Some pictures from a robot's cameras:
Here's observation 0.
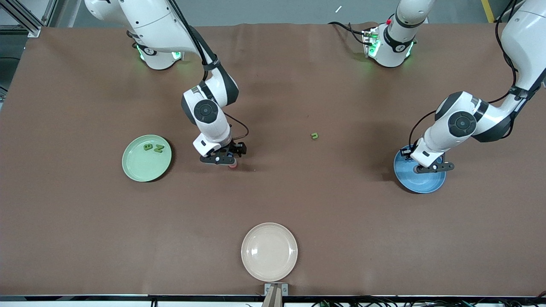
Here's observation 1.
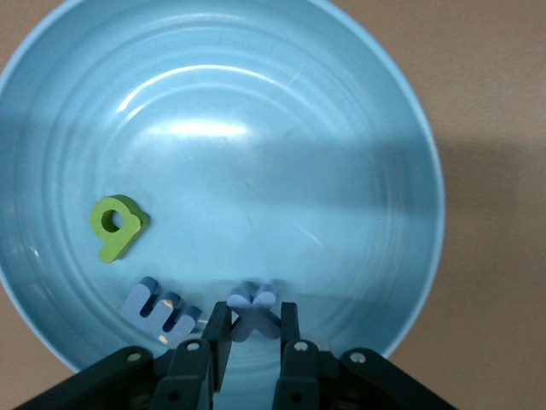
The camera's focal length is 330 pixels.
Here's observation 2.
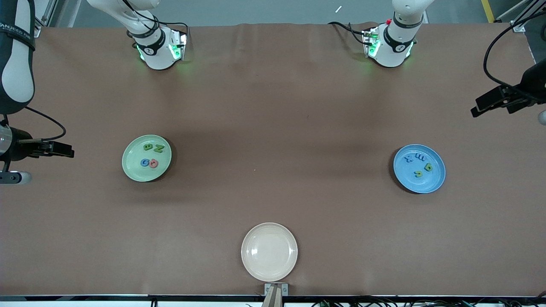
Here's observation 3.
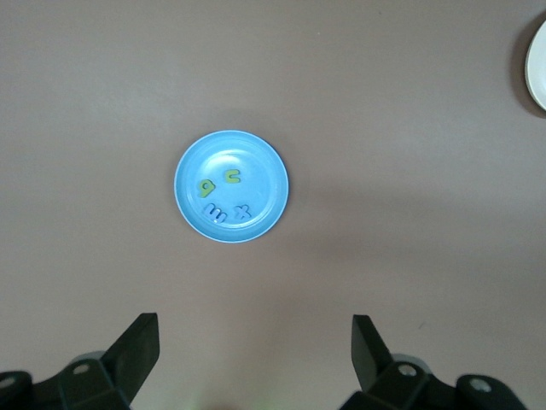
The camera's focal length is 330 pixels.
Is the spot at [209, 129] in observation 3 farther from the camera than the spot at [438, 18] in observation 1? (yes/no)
yes

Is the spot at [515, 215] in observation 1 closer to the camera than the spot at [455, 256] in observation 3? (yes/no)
yes

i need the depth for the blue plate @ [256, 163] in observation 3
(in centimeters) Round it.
60 centimeters

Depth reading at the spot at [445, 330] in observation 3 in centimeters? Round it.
69 centimeters

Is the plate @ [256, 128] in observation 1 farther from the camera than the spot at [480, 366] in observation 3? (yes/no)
no

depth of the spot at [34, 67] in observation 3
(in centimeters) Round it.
55 centimeters

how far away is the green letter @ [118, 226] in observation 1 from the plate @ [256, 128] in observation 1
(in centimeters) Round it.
8 centimeters

